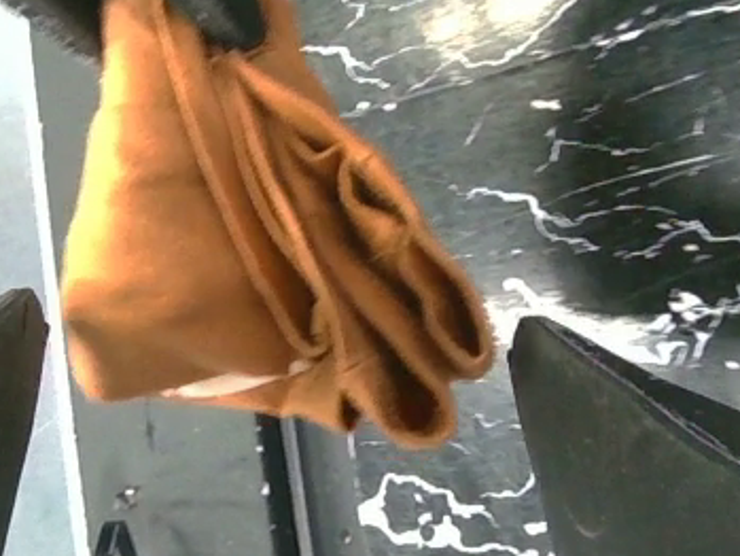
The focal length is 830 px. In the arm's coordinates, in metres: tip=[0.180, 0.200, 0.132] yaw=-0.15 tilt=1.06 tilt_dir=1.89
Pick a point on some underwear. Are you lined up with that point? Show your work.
Underwear: at (208, 253)
Spot straight below the gripper: (269, 335)
Error right in the image: about -0.003 m
Error up in the image: about 0.015 m
Image right, in the arm's axes = (cos(yaw), sin(yaw)) = (cos(-0.15), sin(-0.15)) = (0.989, -0.149)
Image up, in the arm's axes = (-sin(yaw), cos(yaw)) = (0.149, 0.989)
Move = error right * image right + error up * image up = -0.003 * (0.989, -0.149) + 0.015 * (0.149, 0.989) = (-0.001, 0.015) m
Target = tip + move = (0.180, 0.200) + (-0.001, 0.015) = (0.179, 0.215) m
Length of the move = sqrt((-0.001)^2 + 0.015^2) = 0.015 m
Lined up (within 0.02 m)? 0.015 < 0.02, so yes
